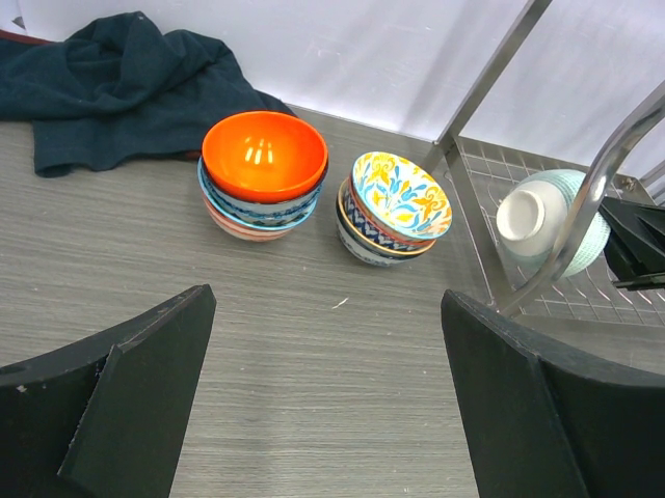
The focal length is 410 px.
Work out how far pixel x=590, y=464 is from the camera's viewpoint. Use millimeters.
Approx. 67 mm.
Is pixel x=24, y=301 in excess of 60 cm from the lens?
No.
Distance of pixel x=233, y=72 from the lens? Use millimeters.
Approx. 551 mm.
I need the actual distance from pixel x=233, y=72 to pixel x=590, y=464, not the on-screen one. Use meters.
Approx. 0.587 m.
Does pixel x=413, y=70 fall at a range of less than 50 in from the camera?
Yes.
